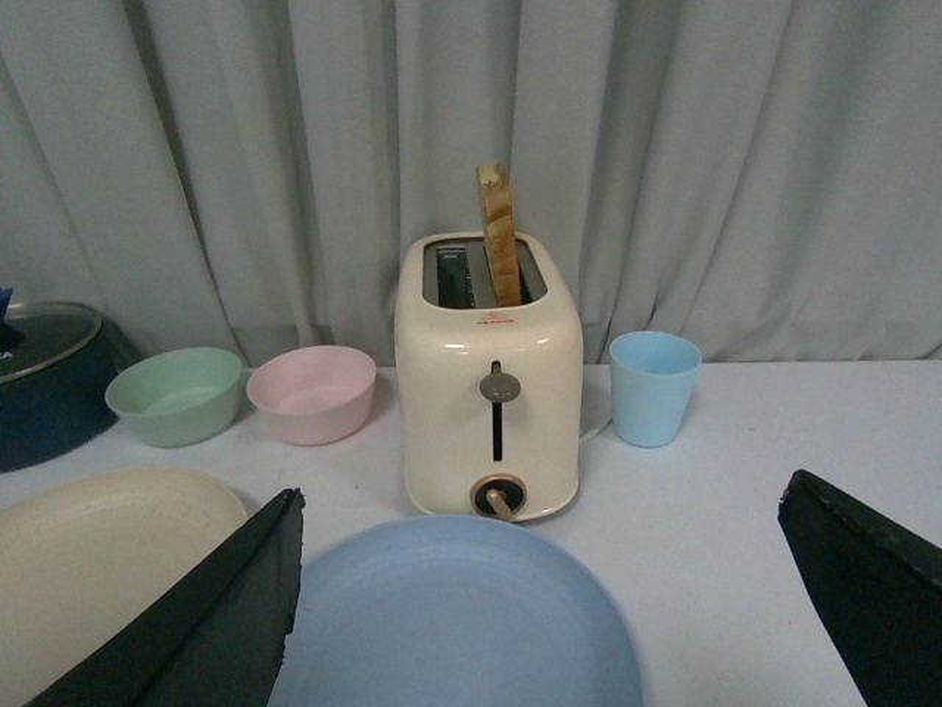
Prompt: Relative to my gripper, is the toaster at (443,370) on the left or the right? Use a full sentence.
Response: Compared with the jaws, the toaster at (443,370) is off to the left.

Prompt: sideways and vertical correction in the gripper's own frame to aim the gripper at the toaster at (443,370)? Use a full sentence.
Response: Aligning the claw with the toaster at (443,370) in the gripper's own frame takes 2.6cm to the left and 11.9cm down.

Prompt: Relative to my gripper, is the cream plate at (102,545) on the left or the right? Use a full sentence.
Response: Compared with the jaws, the cream plate at (102,545) is off to the left.

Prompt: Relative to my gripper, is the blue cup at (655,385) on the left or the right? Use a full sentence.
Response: Compared with the jaws, the blue cup at (655,385) is off to the right.

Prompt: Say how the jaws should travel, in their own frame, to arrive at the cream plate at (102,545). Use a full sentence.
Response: Measured from the fingertips in the gripper's own frame, the cream plate at (102,545) lies 27.7cm to the left, 25.8cm down and 22.1cm forward.

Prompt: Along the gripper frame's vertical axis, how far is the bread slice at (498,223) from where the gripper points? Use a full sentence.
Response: The TCP, moving up or down in the end effector's frame to center on the bread slice at (498,223), needs to go 5.2cm down.

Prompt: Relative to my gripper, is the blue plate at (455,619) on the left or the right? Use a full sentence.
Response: Compared with the jaws, the blue plate at (455,619) is off to the left.

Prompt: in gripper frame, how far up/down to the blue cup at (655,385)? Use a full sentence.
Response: The TCP, moving up or down in the gripper's frame to center on the blue cup at (655,385), needs to go 18.4cm down.

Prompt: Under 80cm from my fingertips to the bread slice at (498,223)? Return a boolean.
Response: true

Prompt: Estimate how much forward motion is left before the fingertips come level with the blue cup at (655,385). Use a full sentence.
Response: In the pointing direction, the distance still to close between the jaws and the blue cup at (655,385) is 32.3cm.

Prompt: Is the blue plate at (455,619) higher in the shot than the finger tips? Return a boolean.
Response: False.

